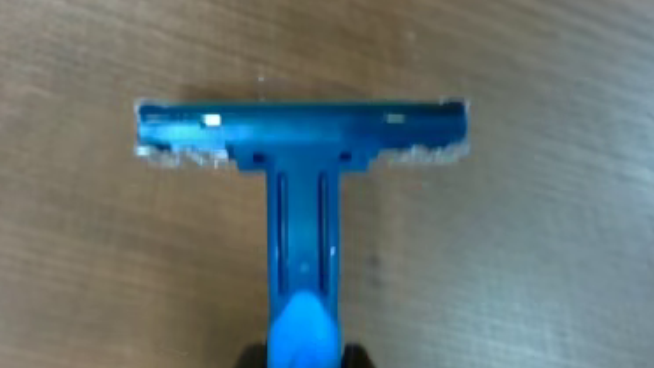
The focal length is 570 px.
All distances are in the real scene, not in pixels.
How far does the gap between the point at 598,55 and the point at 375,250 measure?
0.048 m

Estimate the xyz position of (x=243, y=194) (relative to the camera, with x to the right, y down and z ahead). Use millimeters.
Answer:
(-14, 2, 95)

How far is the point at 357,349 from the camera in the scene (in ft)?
0.295

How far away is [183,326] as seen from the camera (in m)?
0.107

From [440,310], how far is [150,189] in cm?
5.7

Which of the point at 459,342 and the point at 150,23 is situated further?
the point at 459,342

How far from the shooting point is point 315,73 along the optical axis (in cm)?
8.6

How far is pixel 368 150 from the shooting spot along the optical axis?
0.261 feet

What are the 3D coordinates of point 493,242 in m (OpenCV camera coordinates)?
(0.029, 0.010, 0.102)

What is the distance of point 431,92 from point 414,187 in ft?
0.055

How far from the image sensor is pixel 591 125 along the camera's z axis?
0.304ft

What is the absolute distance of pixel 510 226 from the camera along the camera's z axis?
10.1cm

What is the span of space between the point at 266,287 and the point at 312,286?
26 millimetres

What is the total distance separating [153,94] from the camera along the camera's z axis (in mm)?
86

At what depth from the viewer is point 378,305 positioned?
0.107m

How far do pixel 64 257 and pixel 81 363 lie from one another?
2.4cm

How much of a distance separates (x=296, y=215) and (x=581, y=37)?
0.051 meters

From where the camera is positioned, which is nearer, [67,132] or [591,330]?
[67,132]

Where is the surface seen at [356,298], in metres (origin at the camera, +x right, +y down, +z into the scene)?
(0.005, 0.021, 0.106)

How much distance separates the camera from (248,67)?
3.35 inches
